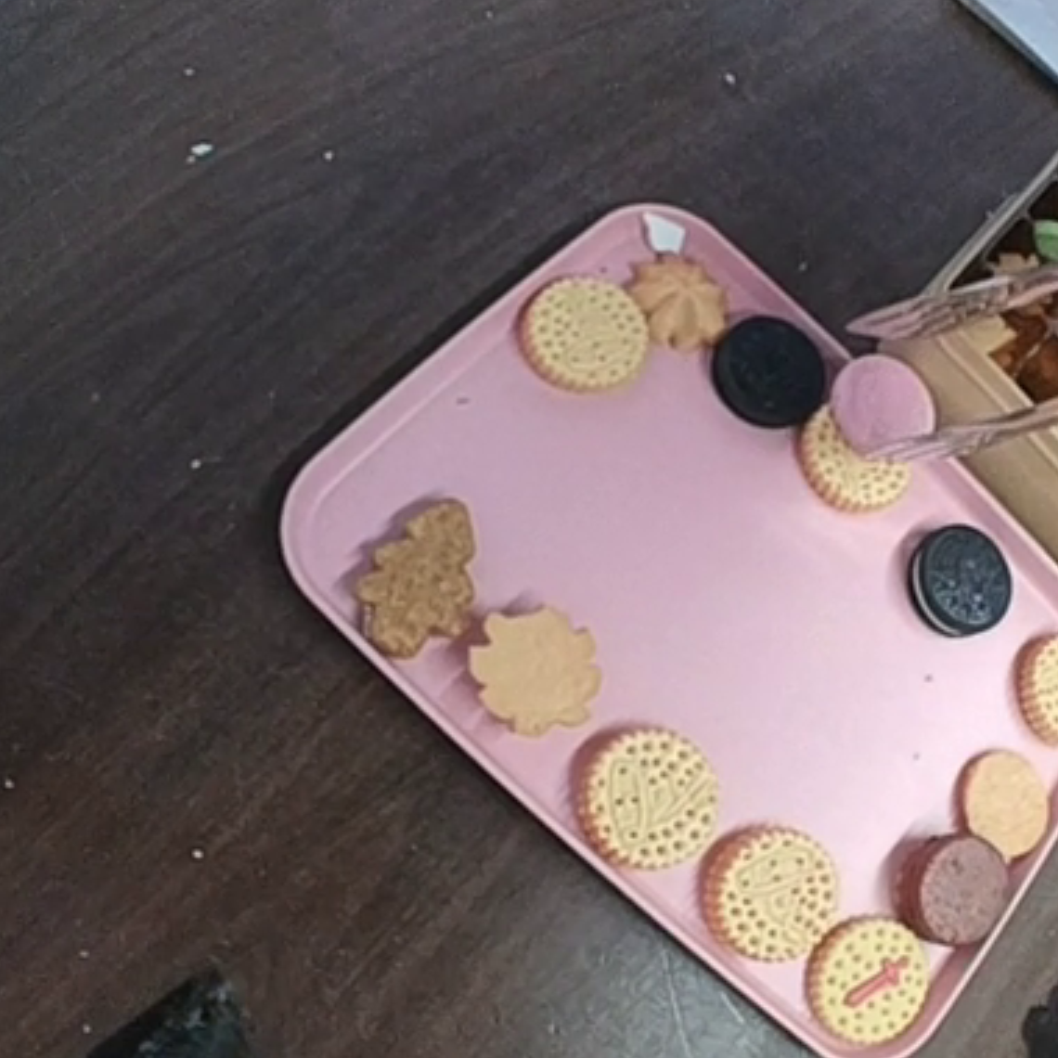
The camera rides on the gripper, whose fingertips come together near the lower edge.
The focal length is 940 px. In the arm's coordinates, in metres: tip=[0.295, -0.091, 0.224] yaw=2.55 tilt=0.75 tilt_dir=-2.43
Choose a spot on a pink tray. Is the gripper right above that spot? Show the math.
Pink tray: pixel (747, 611)
Where the gripper would land: (485, 903)
Gap right in the picture ≈ 0.094 m
Gap up in the picture ≈ 0.106 m
Picture right, in the arm's axes = (cos(yaw), sin(yaw)) = (cos(2.55), sin(2.55)) = (-0.830, 0.558)
Picture up, in the arm's axes = (-sin(yaw), cos(yaw)) = (-0.558, -0.830)
Move = gap right × picture right + gap up × picture up = 0.094 × (-0.830, 0.558) + 0.106 × (-0.558, -0.830) = (-0.137, -0.036) m
New position = tip + move = (0.295, -0.091) + (-0.137, -0.036) = (0.158, -0.127) m
Distance to move = √((-0.137)² + (-0.036)²) = 0.142 m
Lined up (within 0.02 m)? 0.142 ≥ 0.02, so no
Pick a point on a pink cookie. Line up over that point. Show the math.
Pink cookie: pixel (881, 405)
Where the gripper would land: (485, 903)
Gap right in the picture ≈ 0.147 m
Gap up in the picture ≈ 0.189 m
Picture right, in the arm's axes = (cos(yaw), sin(yaw)) = (cos(2.55), sin(2.55)) = (-0.830, 0.558)
Picture up, in the arm's axes = (-sin(yaw), cos(yaw)) = (-0.558, -0.830)
Move = gap right × picture right + gap up × picture up = 0.147 × (-0.830, 0.558) + 0.189 × (-0.558, -0.830) = (-0.227, -0.075) m
New position = tip + move = (0.295, -0.091) + (-0.227, -0.075) = (0.068, -0.166) m
Distance to move = √((-0.227)² + (-0.075)²) = 0.239 m
Lined up before moving (within 0.02 m)? 0.239 ≥ 0.02, so no
